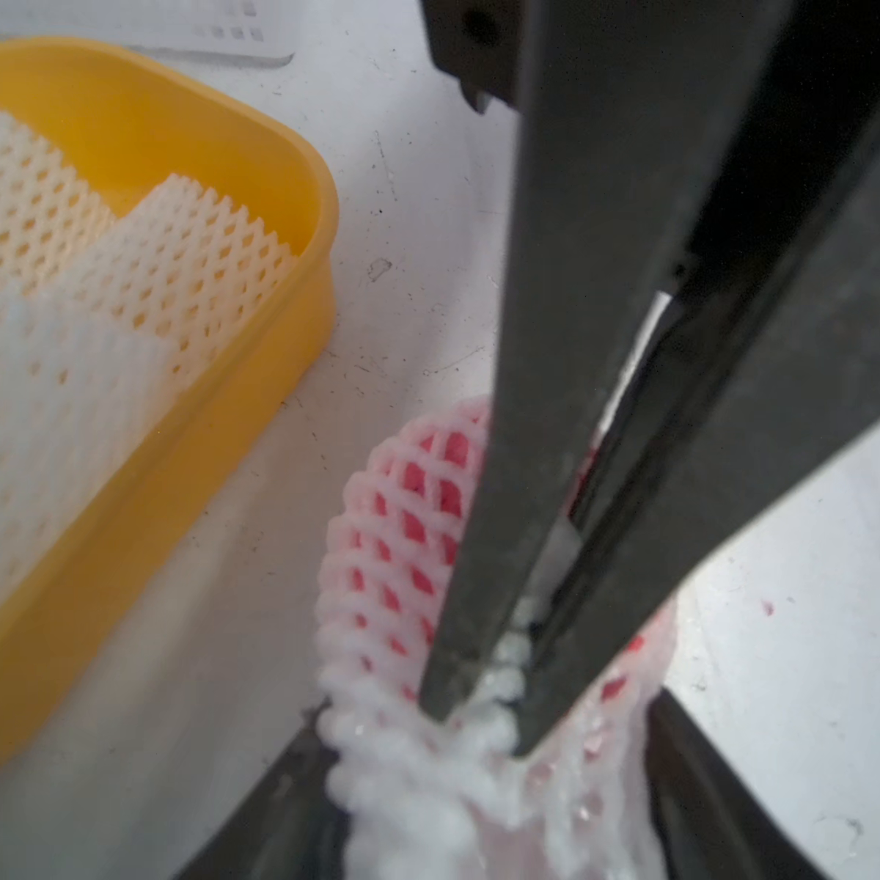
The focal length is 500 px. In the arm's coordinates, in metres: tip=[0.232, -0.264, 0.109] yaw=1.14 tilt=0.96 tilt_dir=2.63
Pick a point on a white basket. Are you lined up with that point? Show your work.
White basket: pixel (252, 28)
Going straight down, the gripper lands at: (508, 713)
Offset right in the image ≈ -0.138 m
Offset up in the image ≈ 0.322 m
Image right, in the arm's axes = (cos(yaw), sin(yaw)) = (cos(1.14), sin(1.14)) = (0.418, 0.909)
Image up, in the arm's axes = (-sin(yaw), cos(yaw)) = (-0.909, 0.418)
Move = offset right × image right + offset up × image up = -0.138 × (0.418, 0.909) + 0.322 × (-0.909, 0.418) = (-0.350, 0.009) m
New position = tip + move = (0.232, -0.264) + (-0.350, 0.009) = (-0.118, -0.255) m
Length of the move = √((-0.350)² + 0.009²) = 0.350 m
Lined up (within 0.02 m)? 0.350 ≥ 0.02, so no
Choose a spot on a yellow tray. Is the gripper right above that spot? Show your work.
Yellow tray: pixel (135, 123)
Going straight down, the gripper lands at: (508, 713)
Offset right in the image ≈ -0.154 m
Offset up in the image ≈ 0.209 m
Image right, in the arm's axes = (cos(yaw), sin(yaw)) = (cos(1.14), sin(1.14)) = (0.418, 0.909)
Image up, in the arm's axes = (-sin(yaw), cos(yaw)) = (-0.909, 0.418)
Move = offset right × image right + offset up × image up = -0.154 × (0.418, 0.909) + 0.209 × (-0.909, 0.418) = (-0.254, -0.053) m
New position = tip + move = (0.232, -0.264) + (-0.254, -0.053) = (-0.022, -0.317) m
Length of the move = √((-0.254)² + (-0.053)²) = 0.259 m
Lined up (within 0.02 m)? 0.259 ≥ 0.02, so no
